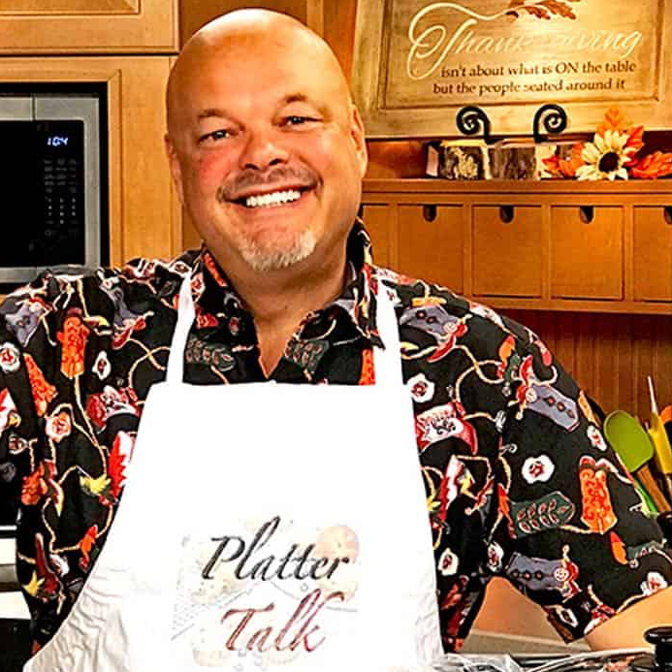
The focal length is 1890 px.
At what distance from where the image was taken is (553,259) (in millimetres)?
3260

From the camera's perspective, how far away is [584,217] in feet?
10.6

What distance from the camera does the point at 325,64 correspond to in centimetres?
199

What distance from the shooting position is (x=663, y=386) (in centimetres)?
335

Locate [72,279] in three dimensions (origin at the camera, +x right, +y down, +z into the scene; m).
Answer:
(-0.29, -0.06, 2.05)

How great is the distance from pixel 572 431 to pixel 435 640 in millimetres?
264

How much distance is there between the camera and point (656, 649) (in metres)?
1.36

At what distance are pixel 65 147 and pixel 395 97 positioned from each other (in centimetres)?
68

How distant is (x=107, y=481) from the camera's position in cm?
192

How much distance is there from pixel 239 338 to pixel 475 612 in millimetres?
395

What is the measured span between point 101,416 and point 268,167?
308 mm

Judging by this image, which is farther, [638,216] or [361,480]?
[638,216]

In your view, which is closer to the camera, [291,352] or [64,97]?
[291,352]

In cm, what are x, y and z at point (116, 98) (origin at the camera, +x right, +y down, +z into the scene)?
(-35, -38, 304)

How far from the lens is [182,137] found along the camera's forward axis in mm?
2008

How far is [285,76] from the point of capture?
197 cm

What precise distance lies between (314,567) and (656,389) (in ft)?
5.45

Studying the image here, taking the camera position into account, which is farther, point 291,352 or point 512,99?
point 512,99

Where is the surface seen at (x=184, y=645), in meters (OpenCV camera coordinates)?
(-0.14, 0.29, 1.78)

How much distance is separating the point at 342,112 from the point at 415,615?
538 millimetres

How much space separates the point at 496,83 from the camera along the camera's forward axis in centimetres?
336
